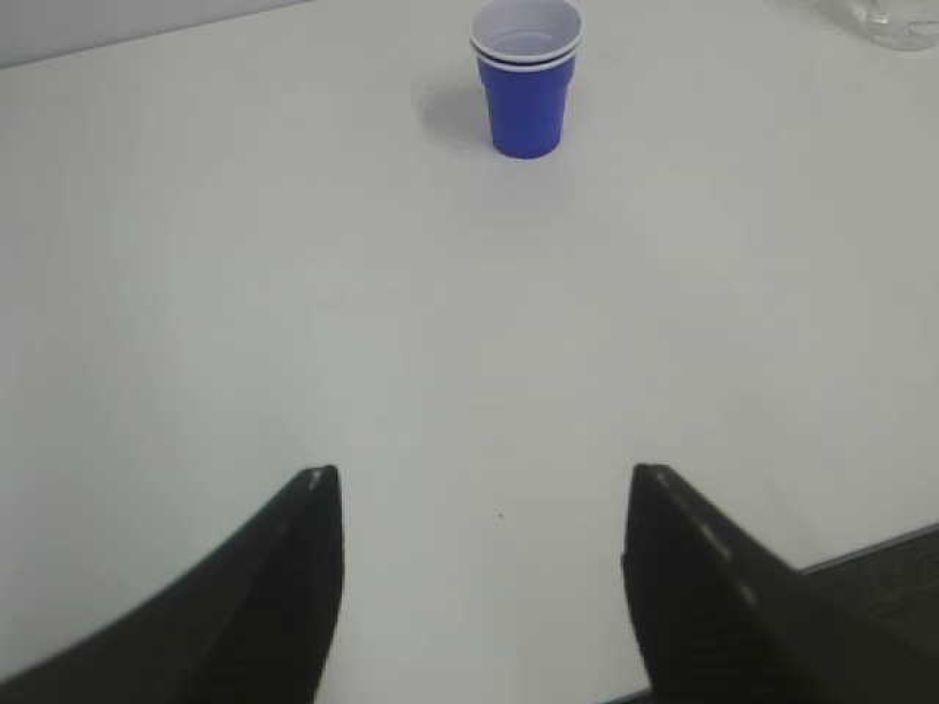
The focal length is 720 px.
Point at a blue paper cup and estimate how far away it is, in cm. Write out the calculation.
Position in the image: (525, 75)
Opposite edges: (480, 79), (571, 79)
Size in pixels = 571 - 480 = 91 px
Actual size ≈ 5.8 cm
Depth = focal length * actual size / size in pixels = 720 * 5.8 / 91 = 45.9 cm
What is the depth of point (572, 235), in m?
0.463
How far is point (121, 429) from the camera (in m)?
0.401
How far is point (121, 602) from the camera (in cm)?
34.6
